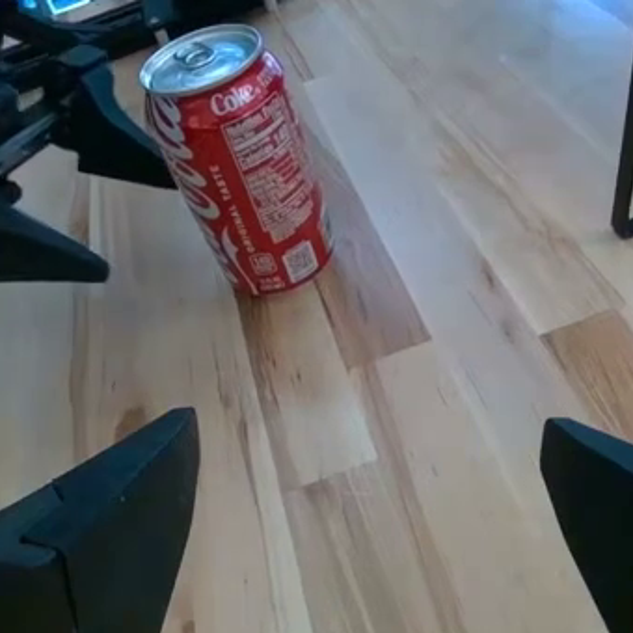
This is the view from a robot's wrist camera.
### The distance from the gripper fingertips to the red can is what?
about 18.4 cm

